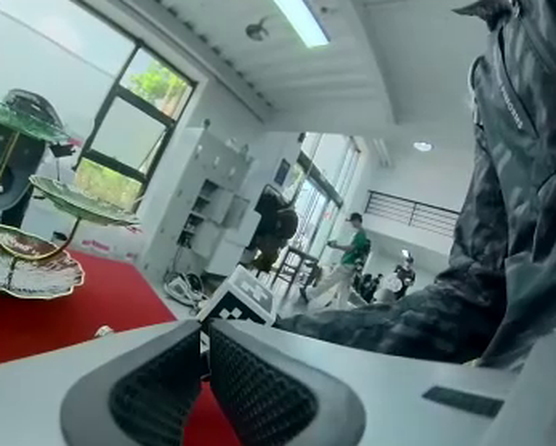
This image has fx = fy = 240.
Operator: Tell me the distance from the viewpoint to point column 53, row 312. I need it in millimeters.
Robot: 271 mm
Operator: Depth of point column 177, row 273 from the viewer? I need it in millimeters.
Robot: 2764 mm
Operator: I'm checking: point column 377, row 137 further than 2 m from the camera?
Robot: yes
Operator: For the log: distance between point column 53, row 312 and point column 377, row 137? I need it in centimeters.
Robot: 326 cm
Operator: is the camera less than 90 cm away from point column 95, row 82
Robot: no
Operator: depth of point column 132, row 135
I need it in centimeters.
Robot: 248 cm
